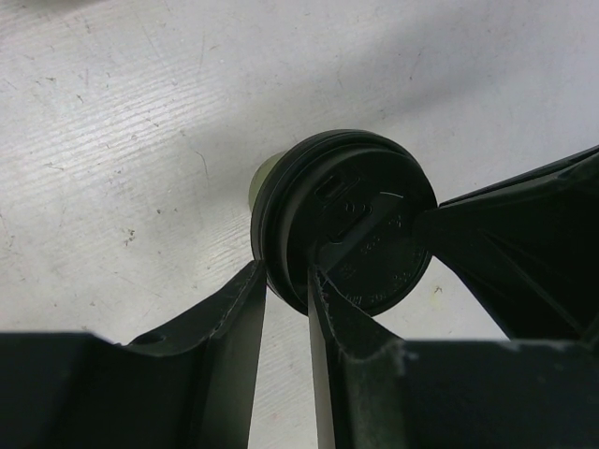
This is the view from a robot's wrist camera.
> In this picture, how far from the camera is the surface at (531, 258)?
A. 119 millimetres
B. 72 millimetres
A.
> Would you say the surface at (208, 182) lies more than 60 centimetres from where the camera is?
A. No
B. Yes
A.
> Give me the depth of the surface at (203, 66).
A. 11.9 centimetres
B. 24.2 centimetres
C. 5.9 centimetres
B.
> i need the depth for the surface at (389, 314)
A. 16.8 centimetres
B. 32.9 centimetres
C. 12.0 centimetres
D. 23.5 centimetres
B.
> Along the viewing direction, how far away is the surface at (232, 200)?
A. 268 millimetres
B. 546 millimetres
A.
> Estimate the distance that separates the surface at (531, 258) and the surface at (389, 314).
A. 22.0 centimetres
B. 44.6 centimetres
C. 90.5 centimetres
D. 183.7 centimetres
A.
